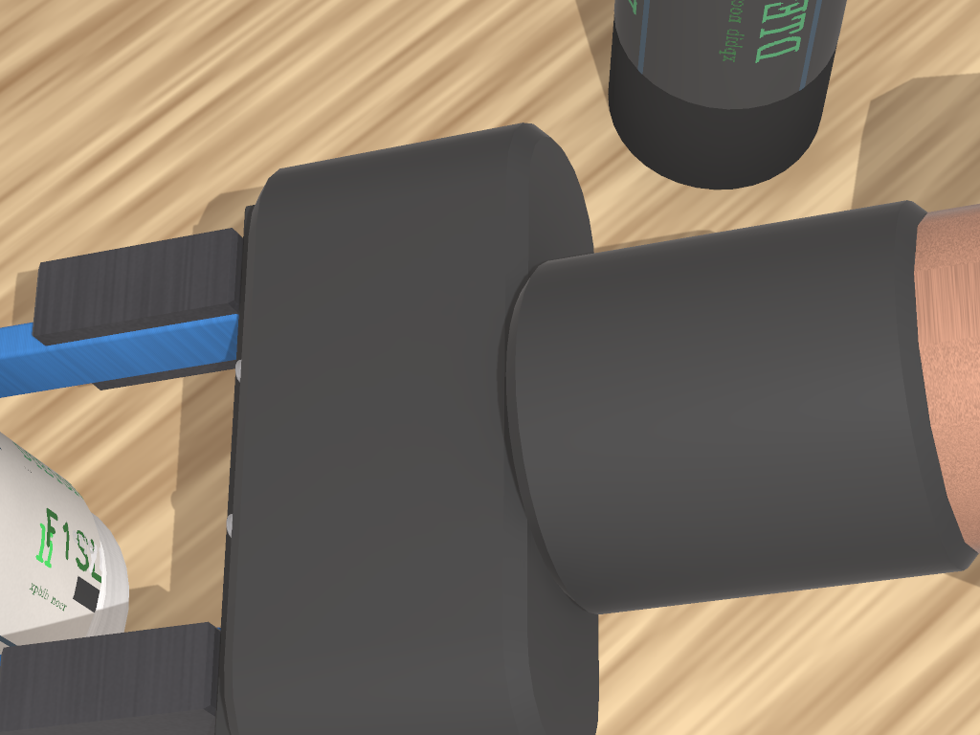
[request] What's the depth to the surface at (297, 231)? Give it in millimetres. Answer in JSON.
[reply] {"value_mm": 525}
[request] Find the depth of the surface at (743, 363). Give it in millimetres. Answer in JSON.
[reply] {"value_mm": 462}
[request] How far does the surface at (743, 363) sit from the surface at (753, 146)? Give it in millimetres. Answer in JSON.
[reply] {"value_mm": 229}
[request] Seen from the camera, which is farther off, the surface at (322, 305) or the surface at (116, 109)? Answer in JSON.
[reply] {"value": "surface at (116, 109)"}
